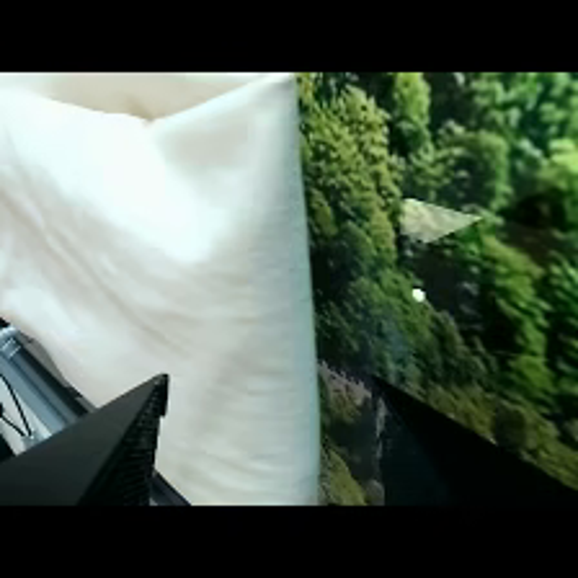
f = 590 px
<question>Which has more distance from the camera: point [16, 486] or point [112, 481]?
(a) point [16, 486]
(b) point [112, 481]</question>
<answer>(b) point [112, 481]</answer>
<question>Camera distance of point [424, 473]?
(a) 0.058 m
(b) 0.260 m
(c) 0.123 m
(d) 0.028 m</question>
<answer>(c) 0.123 m</answer>
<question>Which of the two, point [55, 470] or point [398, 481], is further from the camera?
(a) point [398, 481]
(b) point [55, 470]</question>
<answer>(a) point [398, 481]</answer>
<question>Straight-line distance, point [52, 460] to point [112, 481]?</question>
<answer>0.016 m</answer>
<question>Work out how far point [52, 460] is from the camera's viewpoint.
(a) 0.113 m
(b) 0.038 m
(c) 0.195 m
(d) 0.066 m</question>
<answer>(a) 0.113 m</answer>
